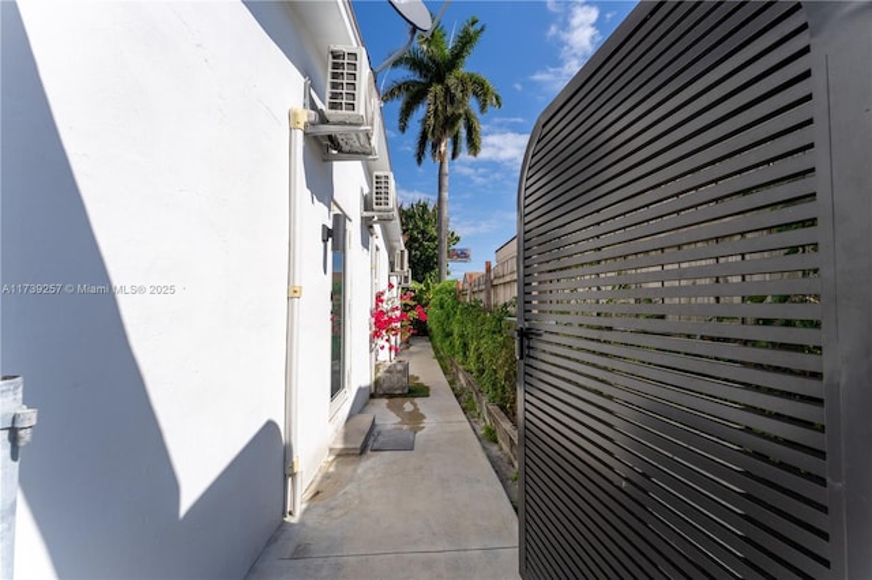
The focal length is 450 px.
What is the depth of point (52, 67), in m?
1.816
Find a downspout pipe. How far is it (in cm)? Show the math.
Location: (292, 307)
Edge pixels: (292, 515), (296, 110)
Apparent size = sqrt((296 - 292)^2 + (515 - 110)^2) = 405 px
Real size ≈ 253.0 cm
Depth = focal length * real size / apparent size = 450 * 253.0 / 405 = 281.1 cm
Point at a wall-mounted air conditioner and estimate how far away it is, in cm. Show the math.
Location: (348, 106)
Edge pixels: (346, 158), (349, 46)
Apparent size = sqrt((349 - 346)^2 + (158 - 46)^2) = 112 px
Real size ≈ 73.3 cm
Depth = focal length * real size / apparent size = 450 * 73.3 / 112 = 294.5 cm
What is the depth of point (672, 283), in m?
1.845
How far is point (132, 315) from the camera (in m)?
1.980
